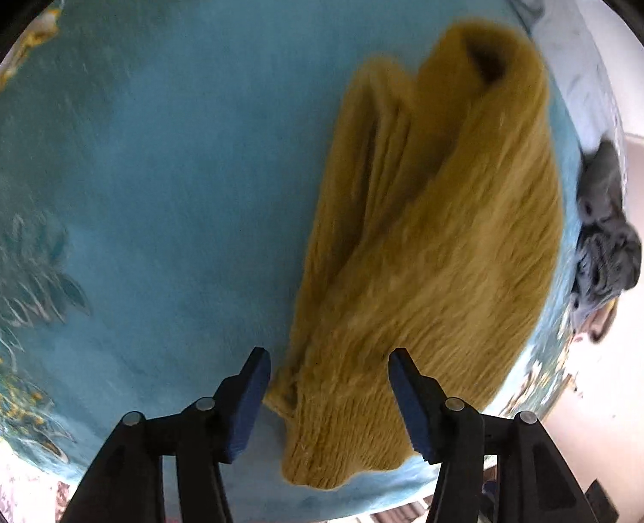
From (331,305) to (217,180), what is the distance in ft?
0.25

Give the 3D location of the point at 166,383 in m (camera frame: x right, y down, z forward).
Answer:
(-0.091, 0.070, 0.121)

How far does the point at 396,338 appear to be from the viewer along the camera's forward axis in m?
0.12

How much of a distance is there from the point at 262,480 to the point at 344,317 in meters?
0.20

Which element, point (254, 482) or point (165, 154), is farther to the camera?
point (254, 482)

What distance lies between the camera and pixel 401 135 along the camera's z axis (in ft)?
0.37

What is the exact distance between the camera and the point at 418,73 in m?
0.11

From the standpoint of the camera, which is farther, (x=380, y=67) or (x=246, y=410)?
(x=380, y=67)

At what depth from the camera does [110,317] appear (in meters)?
0.10

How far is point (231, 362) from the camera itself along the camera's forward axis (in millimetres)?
132

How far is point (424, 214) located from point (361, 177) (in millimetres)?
34

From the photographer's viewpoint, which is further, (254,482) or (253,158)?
(254,482)

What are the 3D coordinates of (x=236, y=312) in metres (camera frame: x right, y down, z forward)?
(-0.043, 0.025, 0.126)

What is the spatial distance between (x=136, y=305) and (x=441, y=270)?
0.15 meters

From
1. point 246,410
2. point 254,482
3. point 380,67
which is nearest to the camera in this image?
point 246,410

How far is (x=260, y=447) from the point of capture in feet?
0.54

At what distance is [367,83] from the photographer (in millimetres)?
109

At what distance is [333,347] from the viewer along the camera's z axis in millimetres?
117

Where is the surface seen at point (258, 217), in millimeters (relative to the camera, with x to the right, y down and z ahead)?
(-29, -21, 119)

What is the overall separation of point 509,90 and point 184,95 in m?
0.15

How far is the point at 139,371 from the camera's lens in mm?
113

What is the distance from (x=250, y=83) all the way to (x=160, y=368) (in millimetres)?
155

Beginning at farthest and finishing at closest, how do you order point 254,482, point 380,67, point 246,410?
point 254,482, point 380,67, point 246,410
